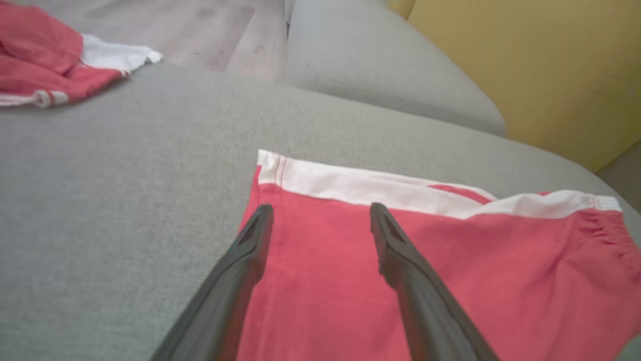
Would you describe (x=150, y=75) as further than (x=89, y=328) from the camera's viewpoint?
Yes

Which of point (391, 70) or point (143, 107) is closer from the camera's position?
point (143, 107)

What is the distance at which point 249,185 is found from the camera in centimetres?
18.6

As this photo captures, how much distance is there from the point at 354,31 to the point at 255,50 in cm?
83.7

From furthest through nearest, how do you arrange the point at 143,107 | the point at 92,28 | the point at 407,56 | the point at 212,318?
1. the point at 92,28
2. the point at 407,56
3. the point at 143,107
4. the point at 212,318

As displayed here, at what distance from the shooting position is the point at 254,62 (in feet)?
3.937

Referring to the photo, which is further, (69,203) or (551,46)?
(551,46)

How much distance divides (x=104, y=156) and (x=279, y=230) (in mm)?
139

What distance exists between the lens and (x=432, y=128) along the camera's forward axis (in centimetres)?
35.4

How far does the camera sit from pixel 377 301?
14.0 cm

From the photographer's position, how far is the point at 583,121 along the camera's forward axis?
55.1 centimetres

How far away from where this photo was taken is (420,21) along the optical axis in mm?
1202

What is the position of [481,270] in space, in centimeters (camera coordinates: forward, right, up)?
(17.4, 11.6, -5.7)

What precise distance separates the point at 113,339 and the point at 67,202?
9.1 cm

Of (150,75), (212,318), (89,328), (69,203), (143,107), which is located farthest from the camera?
(150,75)

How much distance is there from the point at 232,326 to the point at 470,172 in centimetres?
30.2

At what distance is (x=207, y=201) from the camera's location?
16.7cm

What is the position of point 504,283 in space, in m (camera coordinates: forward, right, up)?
(0.168, 0.129, -0.065)

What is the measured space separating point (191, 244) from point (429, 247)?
0.154m

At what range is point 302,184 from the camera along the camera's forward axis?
7.28 inches

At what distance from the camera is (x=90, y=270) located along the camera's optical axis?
0.124 metres

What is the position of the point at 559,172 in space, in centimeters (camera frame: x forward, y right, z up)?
(38.7, 39.1, 3.1)

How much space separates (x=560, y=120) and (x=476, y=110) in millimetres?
208
